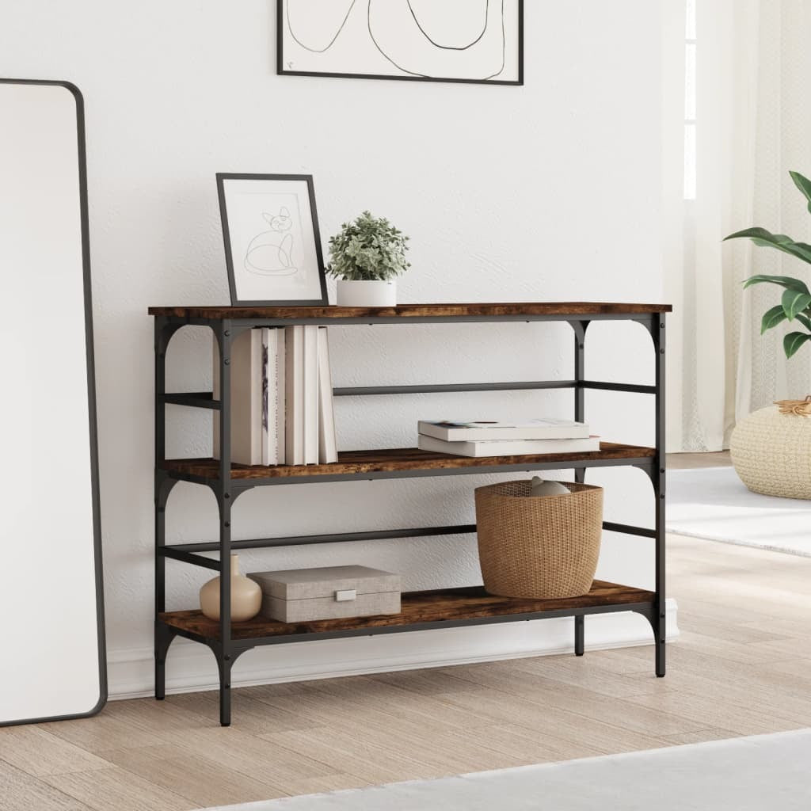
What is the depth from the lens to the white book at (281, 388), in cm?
455.8
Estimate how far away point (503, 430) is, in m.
4.90
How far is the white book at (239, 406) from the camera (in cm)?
457.4
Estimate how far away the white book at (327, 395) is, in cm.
459.3
